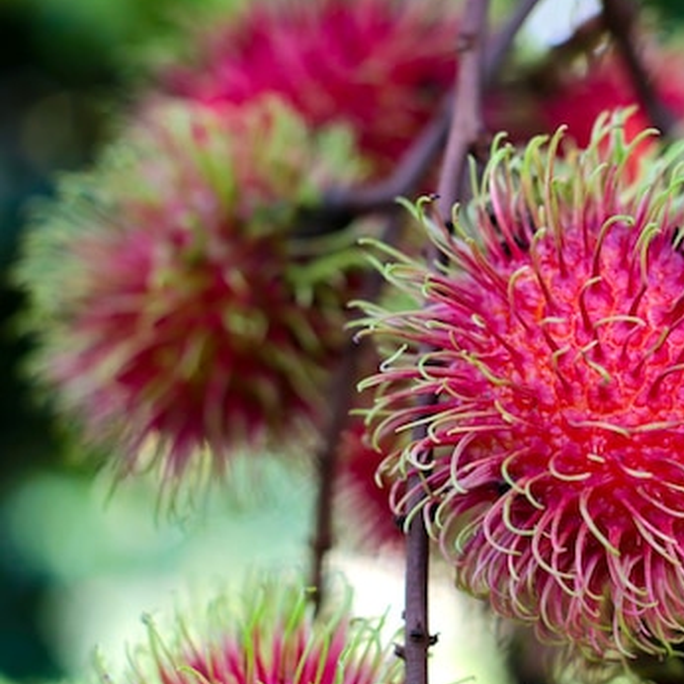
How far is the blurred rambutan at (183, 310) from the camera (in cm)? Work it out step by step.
Edges: (174, 100), (174, 479)
Physical size ≈ 4.9 cm
Apparent size = 479 − 100 = 379 px
Focal length ≈ 3170 px
Distance = focal length × physical size ÷ apparent size = 3170 × 4.9 ÷ 379 = 41.0 cm
